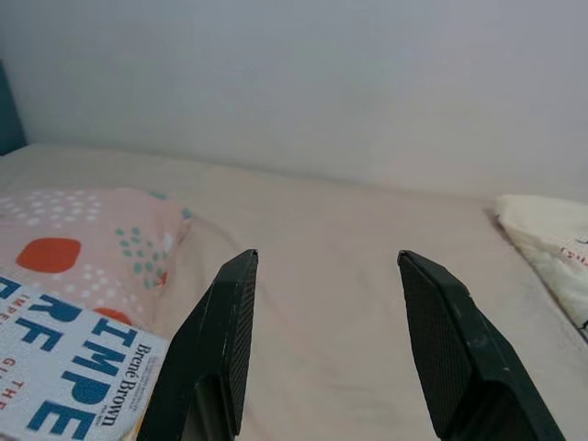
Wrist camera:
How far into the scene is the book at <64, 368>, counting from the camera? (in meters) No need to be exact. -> Around 0.31 meters
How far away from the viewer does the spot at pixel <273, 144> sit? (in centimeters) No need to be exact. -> Around 93 centimeters
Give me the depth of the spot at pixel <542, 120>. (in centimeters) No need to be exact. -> Around 87 centimeters
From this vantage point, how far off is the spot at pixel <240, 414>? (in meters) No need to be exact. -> Around 0.08 meters
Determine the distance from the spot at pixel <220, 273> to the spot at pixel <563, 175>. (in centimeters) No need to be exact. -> Around 111 centimeters
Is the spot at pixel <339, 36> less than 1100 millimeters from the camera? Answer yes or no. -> Yes
